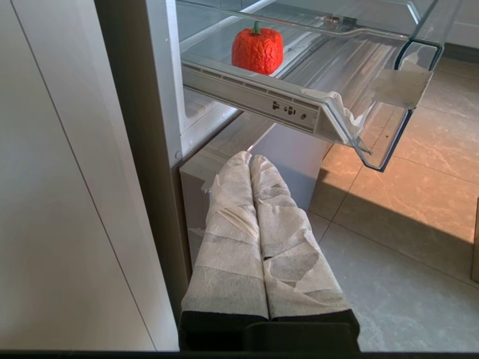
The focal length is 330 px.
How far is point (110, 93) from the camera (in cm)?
32.6
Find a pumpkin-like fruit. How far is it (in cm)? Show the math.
Position in the image: (257, 46)
Opposite edges: (234, 39), (283, 54)
Apparent span = sqrt((283 - 234)^2 + (54 - 39)^2) = 51 px
Real span: about 7.3 cm
Distance from the camera = focal length * real span / apparent span = 330 * 7.3 / 51 = 47.2 cm
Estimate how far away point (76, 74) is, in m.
0.284
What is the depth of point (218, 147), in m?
0.466
